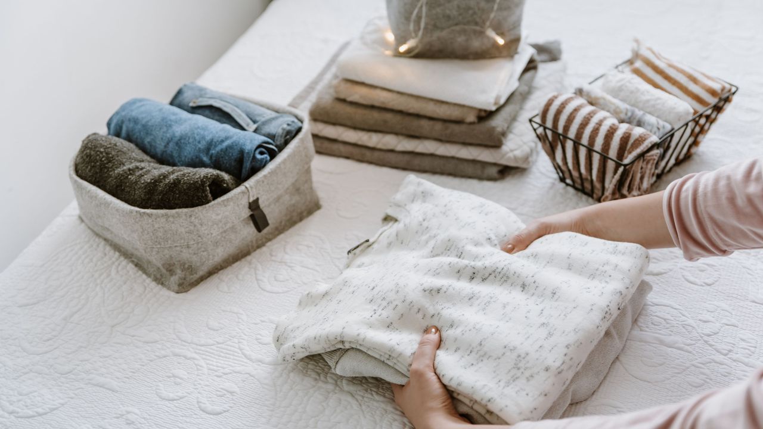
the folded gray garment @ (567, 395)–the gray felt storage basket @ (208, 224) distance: 472 mm
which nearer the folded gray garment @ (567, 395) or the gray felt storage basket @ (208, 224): the folded gray garment
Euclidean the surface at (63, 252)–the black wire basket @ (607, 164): 707 mm
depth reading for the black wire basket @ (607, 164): 1184 mm
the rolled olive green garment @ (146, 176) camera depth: 1165 mm
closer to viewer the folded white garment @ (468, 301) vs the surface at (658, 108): the folded white garment @ (468, 301)
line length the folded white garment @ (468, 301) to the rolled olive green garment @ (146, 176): 432 mm
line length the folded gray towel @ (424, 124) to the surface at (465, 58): 114 mm
